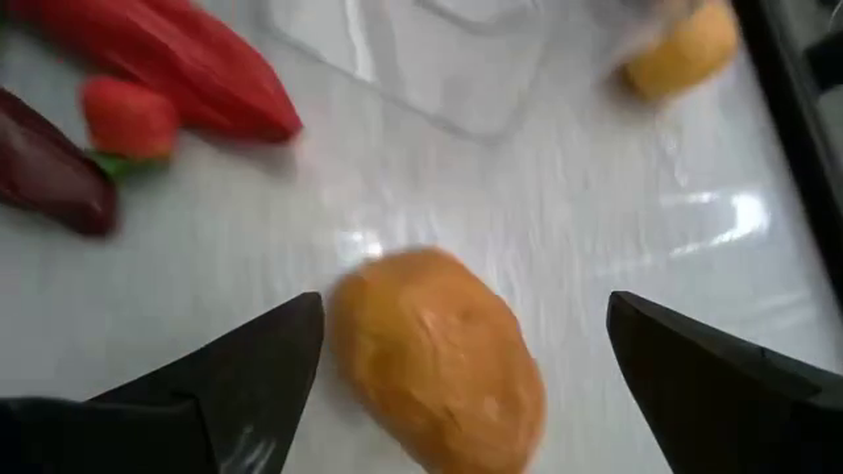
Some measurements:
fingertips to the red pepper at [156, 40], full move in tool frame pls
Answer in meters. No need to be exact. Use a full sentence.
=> In the gripper frame, the offset from the fingertips to the red pepper at [156, 40] is 0.11 meters to the left, 0.07 meters up and 0.08 meters forward.
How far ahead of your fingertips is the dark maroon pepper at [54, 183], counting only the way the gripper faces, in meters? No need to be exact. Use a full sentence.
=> Looking down the gripper's axis, the fingertips are behind the dark maroon pepper at [54, 183] by 0.04 meters.
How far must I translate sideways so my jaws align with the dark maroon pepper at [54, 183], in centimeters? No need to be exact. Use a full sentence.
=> Measured left/right from the fingertips, the dark maroon pepper at [54, 183] sits 14 centimeters to the left.
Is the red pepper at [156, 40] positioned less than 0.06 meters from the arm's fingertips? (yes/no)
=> No
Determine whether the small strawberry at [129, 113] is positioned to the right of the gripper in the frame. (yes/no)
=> No
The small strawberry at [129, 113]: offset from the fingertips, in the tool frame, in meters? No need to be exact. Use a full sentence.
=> In the gripper's frame, the offset from the fingertips to the small strawberry at [129, 113] is 0.12 meters to the left, 0.04 meters up and 0.06 meters forward.
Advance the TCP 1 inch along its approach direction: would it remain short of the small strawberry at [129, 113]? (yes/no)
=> Yes
